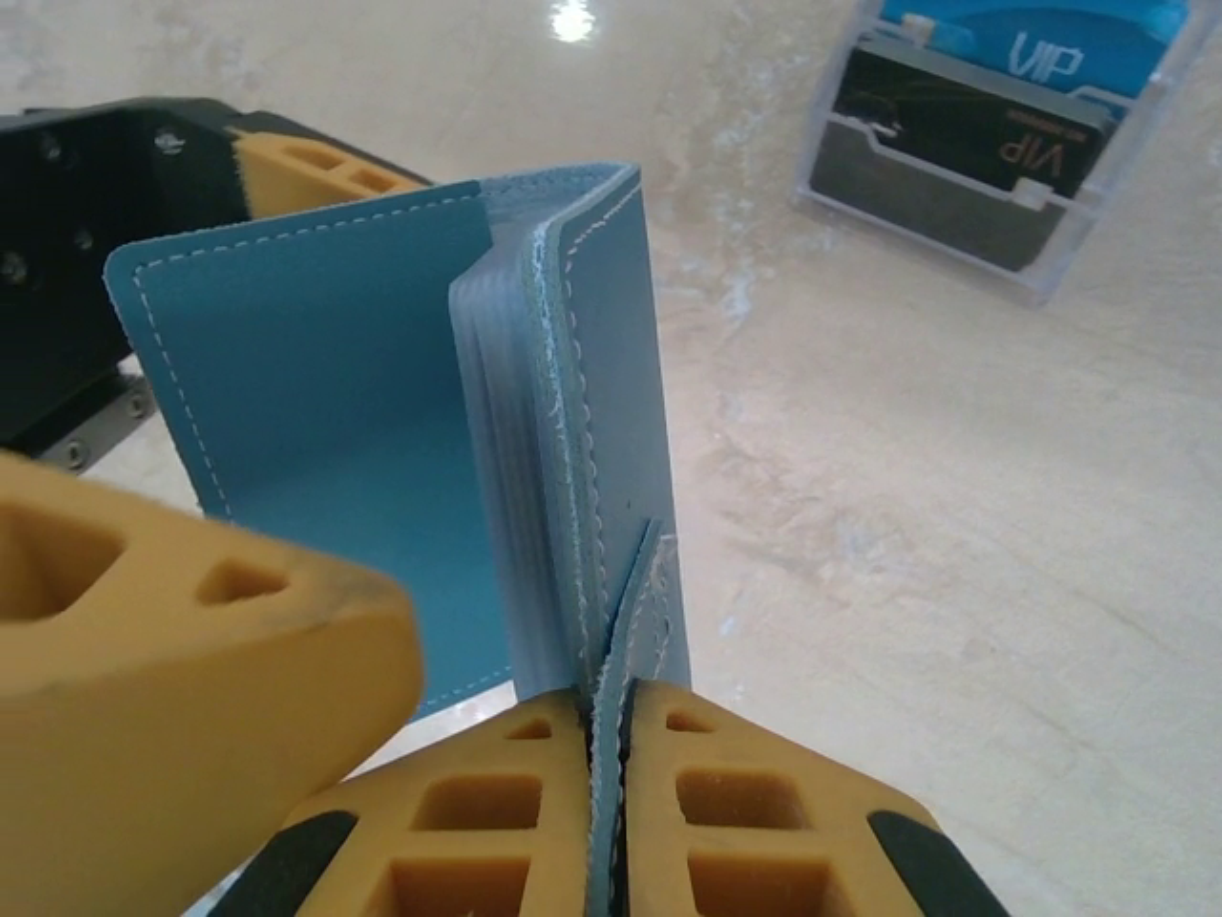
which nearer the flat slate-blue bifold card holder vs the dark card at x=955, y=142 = The flat slate-blue bifold card holder
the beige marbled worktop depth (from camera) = 0.28 metres
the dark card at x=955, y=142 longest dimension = 0.09 metres
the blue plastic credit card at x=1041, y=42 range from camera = 0.24 metres
